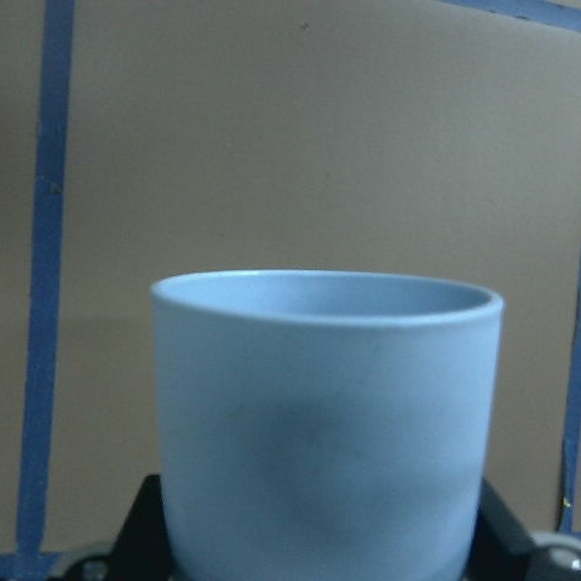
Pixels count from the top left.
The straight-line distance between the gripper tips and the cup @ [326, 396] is 6 centimetres.
